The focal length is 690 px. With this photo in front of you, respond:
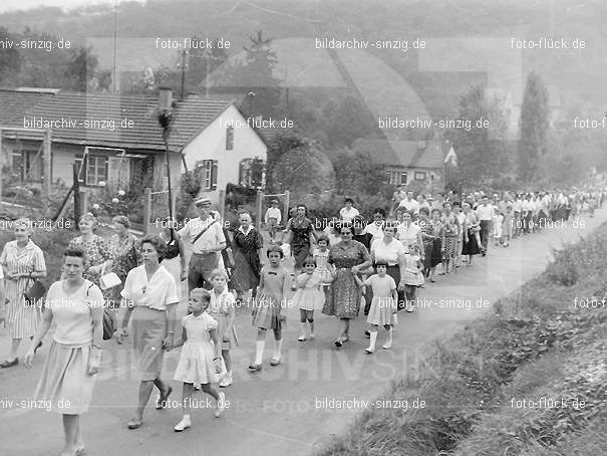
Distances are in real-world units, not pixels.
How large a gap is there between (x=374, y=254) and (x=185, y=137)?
56.5ft

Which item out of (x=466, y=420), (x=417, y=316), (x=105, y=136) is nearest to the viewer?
(x=466, y=420)

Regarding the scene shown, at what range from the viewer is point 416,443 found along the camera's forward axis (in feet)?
20.7

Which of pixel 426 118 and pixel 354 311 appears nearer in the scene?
pixel 354 311

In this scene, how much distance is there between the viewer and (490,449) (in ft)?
19.2

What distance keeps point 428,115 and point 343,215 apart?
1974 inches

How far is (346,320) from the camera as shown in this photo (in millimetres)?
9789

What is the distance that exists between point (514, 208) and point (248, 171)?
12257 mm

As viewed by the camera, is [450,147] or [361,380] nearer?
[361,380]

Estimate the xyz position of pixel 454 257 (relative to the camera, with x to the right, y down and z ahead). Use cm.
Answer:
(349, 68, 1589)

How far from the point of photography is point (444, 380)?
24.4ft

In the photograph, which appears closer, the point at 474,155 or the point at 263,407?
the point at 263,407

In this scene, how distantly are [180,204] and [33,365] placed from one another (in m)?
13.0

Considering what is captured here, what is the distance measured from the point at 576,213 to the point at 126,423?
35.0 metres

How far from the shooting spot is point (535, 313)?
10.1 m

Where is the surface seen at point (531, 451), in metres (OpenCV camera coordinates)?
(1.84, 1.80, 5.57)

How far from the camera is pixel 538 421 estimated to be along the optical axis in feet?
20.1

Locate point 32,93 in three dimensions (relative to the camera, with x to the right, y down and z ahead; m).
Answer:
(-13.20, -6.53, 33.60)

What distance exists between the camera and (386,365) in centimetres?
893

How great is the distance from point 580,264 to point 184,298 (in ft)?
27.9

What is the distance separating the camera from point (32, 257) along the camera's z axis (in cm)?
831

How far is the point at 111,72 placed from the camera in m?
56.8

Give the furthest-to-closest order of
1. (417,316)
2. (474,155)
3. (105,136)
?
(474,155) → (105,136) → (417,316)
